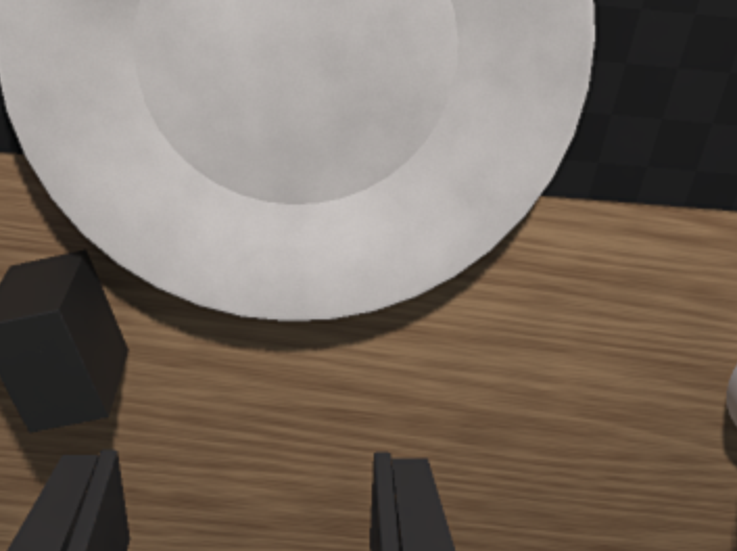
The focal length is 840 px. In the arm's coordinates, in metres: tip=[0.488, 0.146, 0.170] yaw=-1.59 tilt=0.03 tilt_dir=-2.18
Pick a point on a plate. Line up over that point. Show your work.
Plate: pixel (293, 63)
Spot straight below the gripper: (281, 25)
Error right in the picture ≈ 0.005 m
Error up in the picture ≈ -0.016 m
Picture right, in the arm's axes = (cos(yaw), sin(yaw)) = (cos(-1.59), sin(-1.59)) = (-0.019, -1.000)
Picture up, in the arm's axes = (-sin(yaw), cos(yaw)) = (1.000, -0.019)
Move = error right × picture right + error up × picture up = 0.005 × (-0.019, -1.000) + (-0.016) × (1.000, -0.019) = (-0.016, -0.005) m
Goal = tip + move = (0.488, 0.146) + (-0.016, -0.005) = (0.472, 0.141) m
Distance to move = √((-0.016)² + (-0.005)²) = 0.017 m
Lined up before moving (within 0.02 m)? 0.017 < 0.02, so yes
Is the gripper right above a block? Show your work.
Block: pixel (55, 341)
Spot straight below the gripper: (281, 25)
Error right in the picture ≈ -0.098 m
Error up in the picture ≈ -0.124 m
Picture right, in the arm's axes = (cos(yaw), sin(yaw)) = (cos(-1.59), sin(-1.59)) = (-0.019, -1.000)
Picture up, in the arm's axes = (-sin(yaw), cos(yaw)) = (1.000, -0.019)
Move = error right × picture right + error up × picture up = -0.098 × (-0.019, -1.000) + (-0.124) × (1.000, -0.019) = (-0.122, 0.100) m
Goal = tip + move = (0.488, 0.146) + (-0.122, 0.100) = (0.366, 0.246) m
Distance to move = √((-0.122)² + 0.100²) = 0.158 m
Lined up (within 0.02 m)? 0.158 ≥ 0.02, so no
